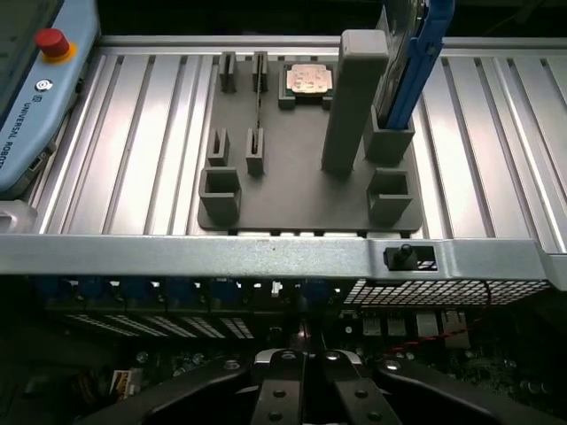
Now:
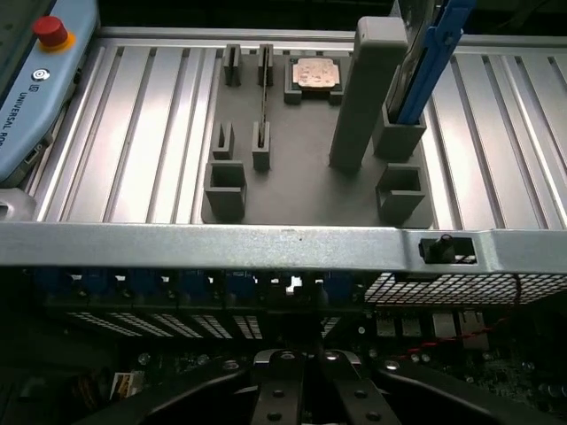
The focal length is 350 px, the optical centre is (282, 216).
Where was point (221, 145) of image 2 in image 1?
[216, 152]
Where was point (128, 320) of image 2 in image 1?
[124, 321]
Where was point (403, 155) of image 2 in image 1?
[393, 159]
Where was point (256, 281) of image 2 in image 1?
[239, 285]
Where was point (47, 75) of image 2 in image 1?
[50, 85]
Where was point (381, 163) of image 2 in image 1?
[371, 167]
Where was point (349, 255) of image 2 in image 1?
[318, 263]
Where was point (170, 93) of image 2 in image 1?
[168, 100]
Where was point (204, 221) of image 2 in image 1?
[200, 225]
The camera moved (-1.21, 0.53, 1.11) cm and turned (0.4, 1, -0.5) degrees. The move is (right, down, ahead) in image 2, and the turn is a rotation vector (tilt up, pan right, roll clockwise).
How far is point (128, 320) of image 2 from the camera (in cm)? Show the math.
Same point in image 1: (124, 321)
Lens distortion: small
With the camera's turn undone = (124, 321) rotated by (-0.4, -1, 0.5) degrees = (115, 323)
Parallax in x = 115 - 128 = -13 px
Pixels from centre = 115 - 282 = -167 px
Depth = (focal length * move right - pixels from centre * move ahead) / parallax = (350 * (-1.21) - (-167) * 1.11) / (-13) = (-423.5 - (-185.37)) / (-13) = -238.13 / (-13) = 18.3 cm
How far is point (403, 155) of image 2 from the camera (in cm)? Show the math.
Same point in image 1: (393, 159)
Lens distortion: small
With the camera's turn undone = (393, 159) rotated by (-0.4, -1, 0.5) degrees = (387, 163)
Parallax in x = 387 - 403 = -16 px
Pixels from centre = 387 - 282 = 105 px
Depth = (focal length * move right - pixels from centre * move ahead) / parallax = (350 * (-1.21) - 105 * 1.11) / (-16) = (-423.5 - 116.55) / (-16) = -540.05 / (-16) = 33.8 cm
